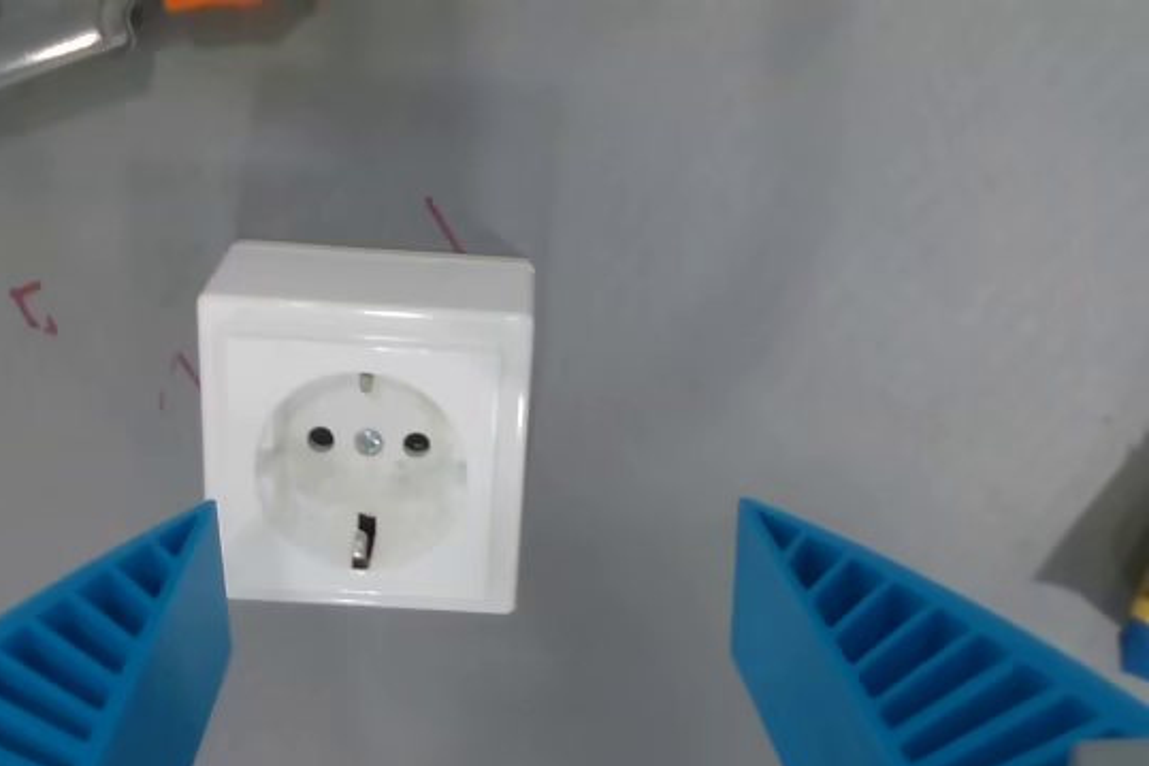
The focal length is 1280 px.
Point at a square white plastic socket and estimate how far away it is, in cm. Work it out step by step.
Position in the image: (365, 372)
Endpoints: (349, 603), (370, 251)
Size in the image = √((370 − 349)² + (603 − 251)²) = 353 px
Physical size ≈ 7.1 cm
Depth = focal length × physical size ÷ size in the image = 1280 × 7.1 ÷ 353 = 25.7 cm
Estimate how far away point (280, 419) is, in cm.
24.2
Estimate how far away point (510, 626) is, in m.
0.31
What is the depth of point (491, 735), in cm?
32.4
